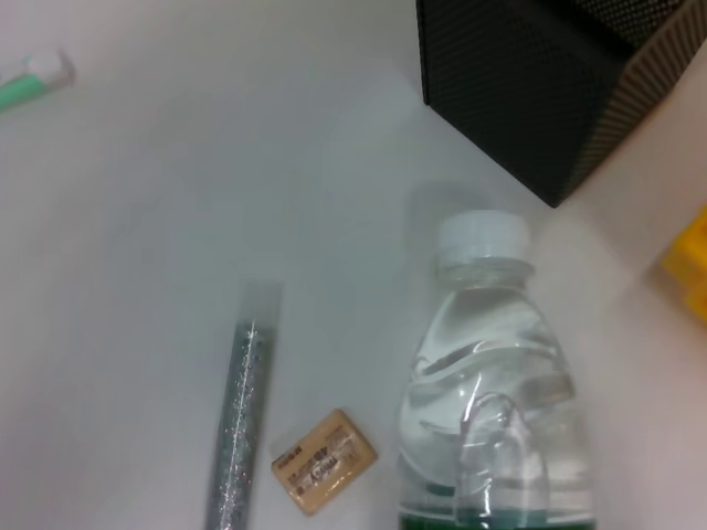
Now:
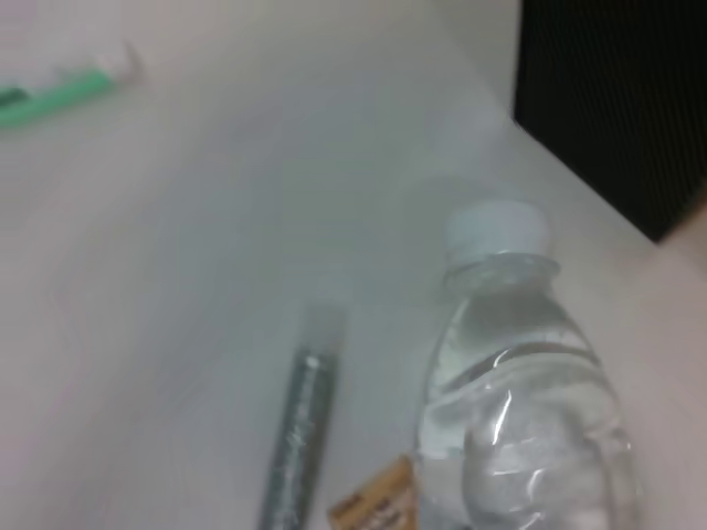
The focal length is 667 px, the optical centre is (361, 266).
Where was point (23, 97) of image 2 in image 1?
out of view
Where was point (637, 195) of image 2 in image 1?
[530, 166]
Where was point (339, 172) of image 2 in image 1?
[267, 159]
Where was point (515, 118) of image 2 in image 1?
[424, 100]
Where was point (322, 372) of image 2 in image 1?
[261, 343]
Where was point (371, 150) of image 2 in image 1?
[296, 137]
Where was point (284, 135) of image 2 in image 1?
[214, 126]
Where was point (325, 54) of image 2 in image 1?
[247, 48]
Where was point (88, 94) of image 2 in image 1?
[26, 97]
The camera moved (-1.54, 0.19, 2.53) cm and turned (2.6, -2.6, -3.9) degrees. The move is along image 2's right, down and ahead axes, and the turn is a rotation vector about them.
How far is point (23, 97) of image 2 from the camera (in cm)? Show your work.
Match in image 1: out of view, so can't triangulate
Estimated depth ≈ 29.1 cm
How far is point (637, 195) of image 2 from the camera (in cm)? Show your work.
Match in image 1: (530, 166)
Lens distortion: small
Corrected for the turn = (530, 166) rotated by (-2.6, 2.6, 3.9) degrees = (567, 208)
Shift in x = 567 - 637 = -70 px
Pixels from centre = 567 - 361 = 206 px
Depth = (focal length · move right - pixels from centre · move ahead) / shift = (667 · (-1.54) - 206 · 2.53) / (-70) = (-1027.18 - 521.18) / (-70) = -1548.36 / (-70) = 22.1 cm
